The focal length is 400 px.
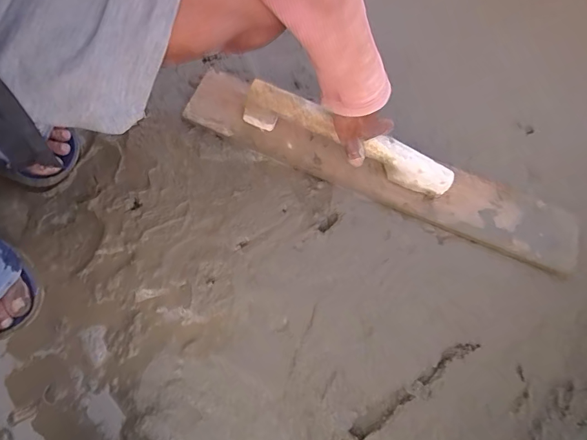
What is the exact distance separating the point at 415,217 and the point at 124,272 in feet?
1.356

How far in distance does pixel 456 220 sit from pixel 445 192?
4.3 cm

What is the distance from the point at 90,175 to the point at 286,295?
0.327 meters

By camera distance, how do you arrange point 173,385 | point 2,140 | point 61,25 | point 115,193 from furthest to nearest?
point 115,193 > point 173,385 > point 2,140 > point 61,25

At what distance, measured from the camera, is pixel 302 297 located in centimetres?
52.9

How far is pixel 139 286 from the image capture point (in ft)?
1.631

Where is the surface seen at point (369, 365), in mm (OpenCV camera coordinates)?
(91, 181, 522)

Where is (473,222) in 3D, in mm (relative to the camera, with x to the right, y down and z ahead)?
(253, 2, 615)

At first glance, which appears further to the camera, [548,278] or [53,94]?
[548,278]

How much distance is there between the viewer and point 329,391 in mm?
501

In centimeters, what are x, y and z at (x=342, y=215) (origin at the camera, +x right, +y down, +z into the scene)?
(6.6, -0.7, 58.8)

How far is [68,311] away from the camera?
1.566 feet

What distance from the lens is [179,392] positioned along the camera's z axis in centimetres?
47.0

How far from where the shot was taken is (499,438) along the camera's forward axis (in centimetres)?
52.6

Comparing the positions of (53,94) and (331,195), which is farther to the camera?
(331,195)

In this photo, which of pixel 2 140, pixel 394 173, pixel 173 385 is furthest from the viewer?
pixel 394 173

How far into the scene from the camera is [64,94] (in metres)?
0.368

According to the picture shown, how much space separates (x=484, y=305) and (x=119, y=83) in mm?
537

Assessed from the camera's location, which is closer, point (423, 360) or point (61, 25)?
point (61, 25)

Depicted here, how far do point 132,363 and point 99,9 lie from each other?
1.290ft

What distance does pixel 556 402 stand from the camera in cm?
55.7

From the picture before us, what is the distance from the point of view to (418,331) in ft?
1.812

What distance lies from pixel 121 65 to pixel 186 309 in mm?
298
